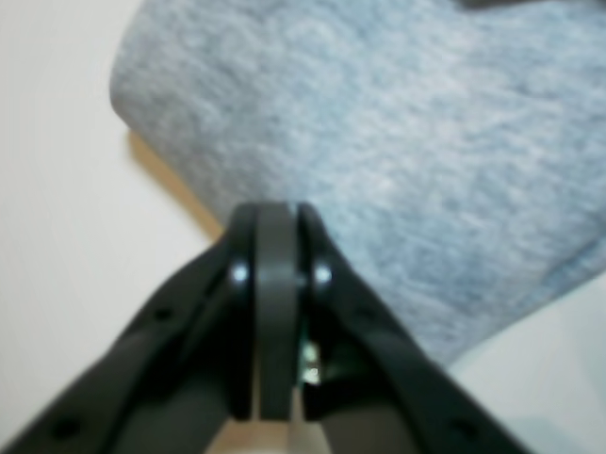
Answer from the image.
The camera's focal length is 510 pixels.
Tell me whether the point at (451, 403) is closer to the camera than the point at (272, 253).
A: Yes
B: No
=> A
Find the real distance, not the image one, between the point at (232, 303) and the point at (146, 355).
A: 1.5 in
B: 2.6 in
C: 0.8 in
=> C
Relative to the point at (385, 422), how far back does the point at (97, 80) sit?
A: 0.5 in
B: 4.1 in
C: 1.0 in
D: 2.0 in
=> B
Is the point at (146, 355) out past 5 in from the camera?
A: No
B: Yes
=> A
